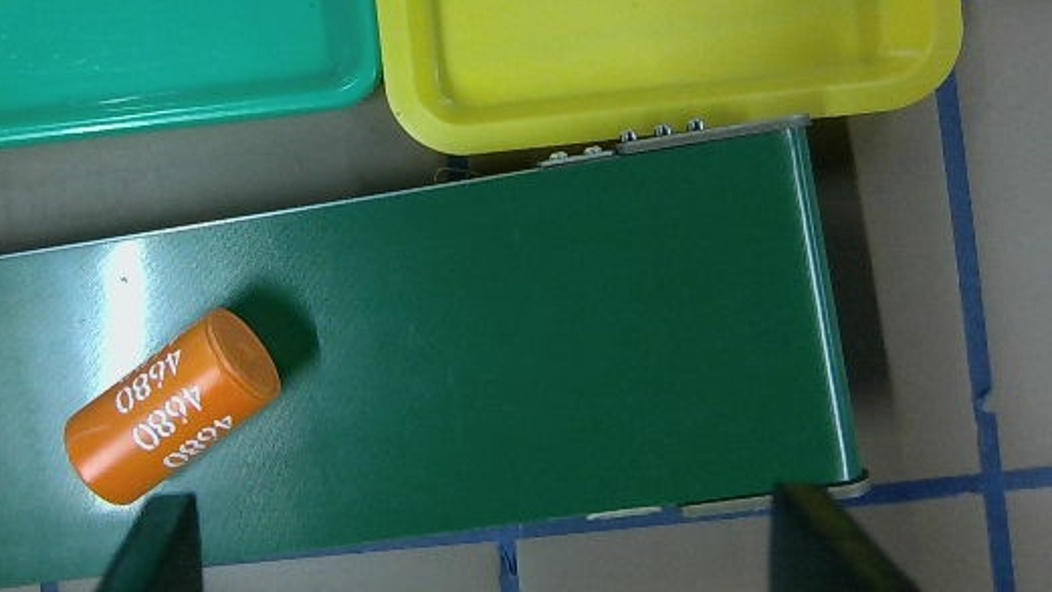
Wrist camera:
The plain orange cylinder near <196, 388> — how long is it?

9.6cm

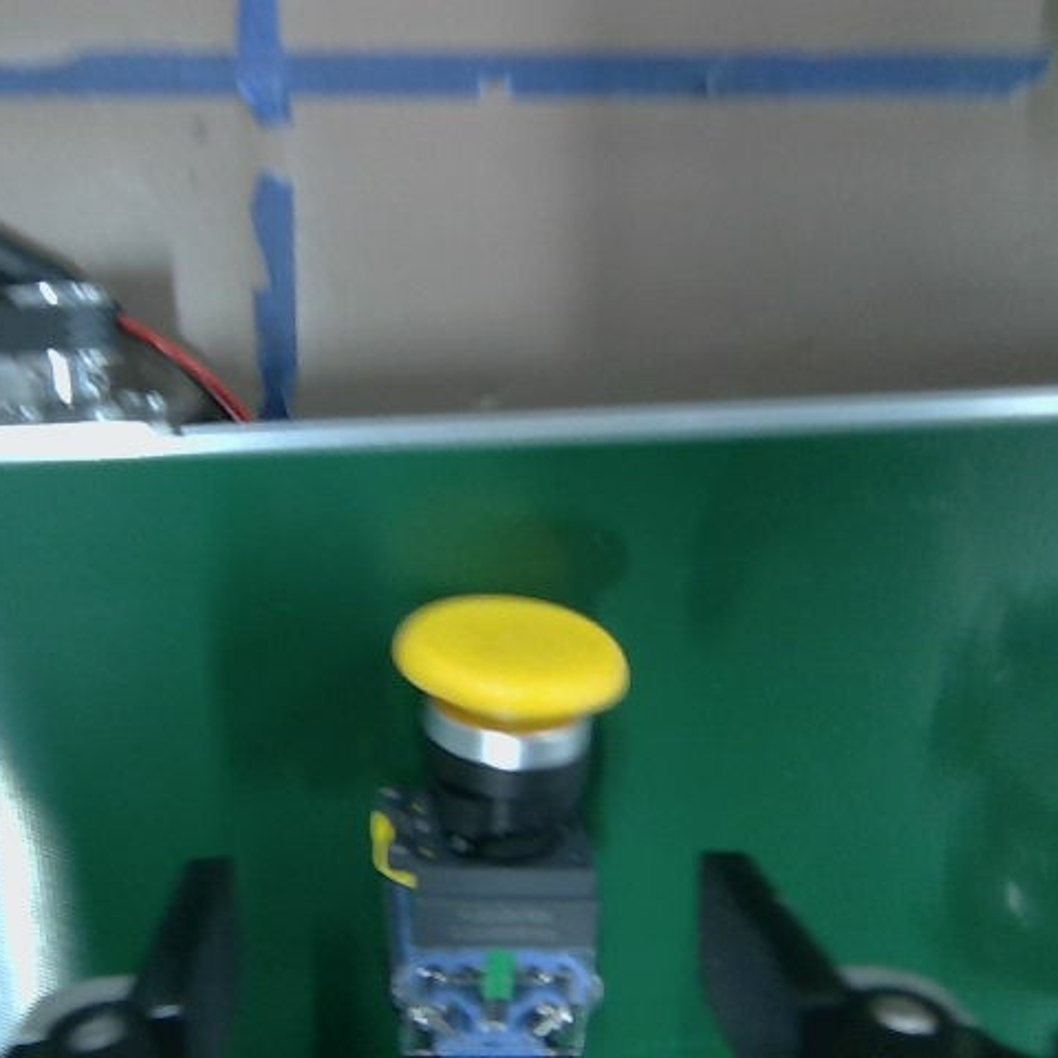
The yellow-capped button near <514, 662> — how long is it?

4.1cm

